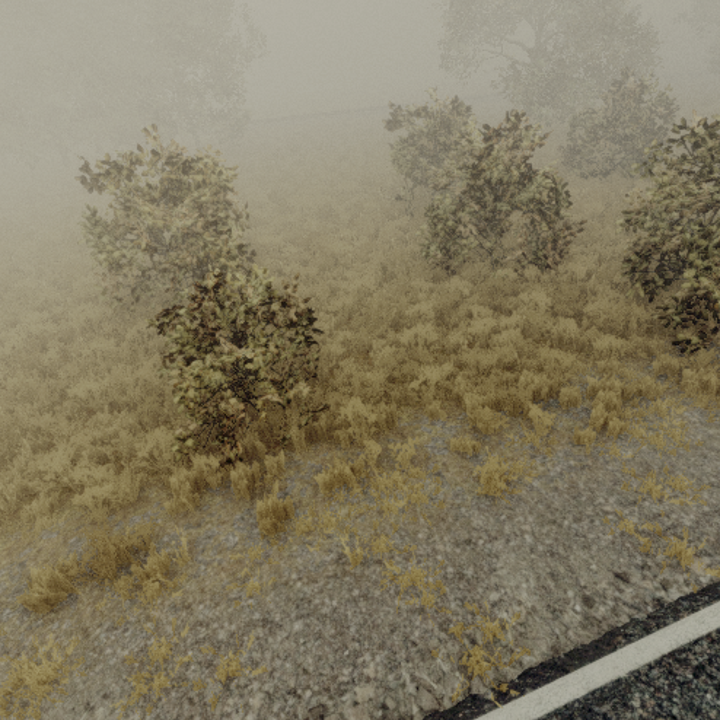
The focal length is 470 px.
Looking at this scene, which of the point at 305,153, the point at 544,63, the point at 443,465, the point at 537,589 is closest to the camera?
the point at 537,589

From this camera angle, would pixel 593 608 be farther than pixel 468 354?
No

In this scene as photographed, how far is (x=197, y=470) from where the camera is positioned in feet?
19.9

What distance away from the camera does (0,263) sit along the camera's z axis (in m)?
13.7

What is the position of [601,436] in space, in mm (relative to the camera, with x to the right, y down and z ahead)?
(3254, 1008, 6371)

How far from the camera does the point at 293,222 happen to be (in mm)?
14495

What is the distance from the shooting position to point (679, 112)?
2758 centimetres

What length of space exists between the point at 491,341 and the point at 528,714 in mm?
5611

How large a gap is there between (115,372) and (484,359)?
6.20m

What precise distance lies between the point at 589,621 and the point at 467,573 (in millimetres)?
1142

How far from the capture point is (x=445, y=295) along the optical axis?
9242 mm

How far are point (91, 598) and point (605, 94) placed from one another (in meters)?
19.0

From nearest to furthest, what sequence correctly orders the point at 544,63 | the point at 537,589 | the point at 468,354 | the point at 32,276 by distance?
the point at 537,589
the point at 468,354
the point at 32,276
the point at 544,63

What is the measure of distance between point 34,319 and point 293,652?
967 cm

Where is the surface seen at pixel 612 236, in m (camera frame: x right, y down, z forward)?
(6.54, -3.23, 11.93)

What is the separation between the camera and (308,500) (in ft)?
19.3

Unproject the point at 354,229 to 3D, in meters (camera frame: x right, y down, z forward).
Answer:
(-0.16, -4.02, 14.02)

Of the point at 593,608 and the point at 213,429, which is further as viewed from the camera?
the point at 213,429

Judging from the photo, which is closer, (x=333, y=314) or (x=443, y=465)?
(x=443, y=465)

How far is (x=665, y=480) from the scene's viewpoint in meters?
5.69

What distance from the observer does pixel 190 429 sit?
6.47m
